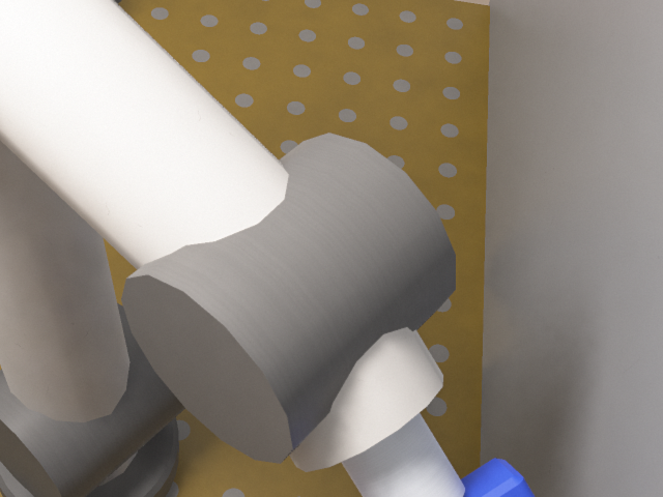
- Distance of point 4,424 from the lens (inches)? Roughly is fine.
- Approximately 28 in.
- Give me the depth of point 38,411. (Unit: inches) Roughly is fine.
- Approximately 29 in.
- What's the depth to point 68,166 (inches)? Roughly is fine.
- Approximately 19 in.
